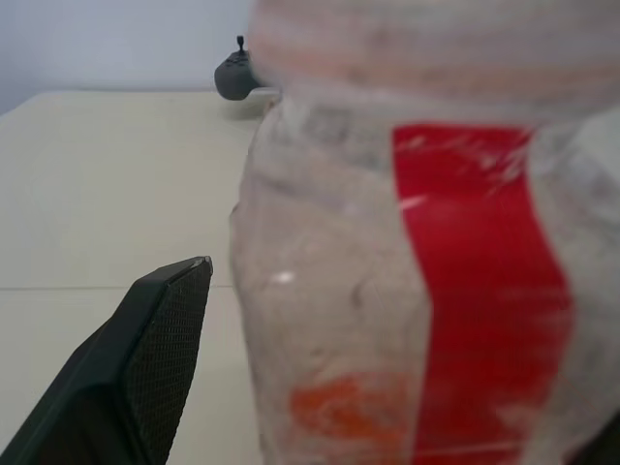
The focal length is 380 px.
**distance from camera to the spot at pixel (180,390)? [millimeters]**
76 millimeters.

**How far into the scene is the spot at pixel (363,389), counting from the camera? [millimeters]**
131 millimeters.

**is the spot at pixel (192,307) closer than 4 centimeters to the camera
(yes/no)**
No.

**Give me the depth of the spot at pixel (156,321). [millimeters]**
68 millimeters.

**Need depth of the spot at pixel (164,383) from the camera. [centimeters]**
6.9 centimeters.

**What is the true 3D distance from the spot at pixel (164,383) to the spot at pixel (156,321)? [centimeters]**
1.2 centimeters.

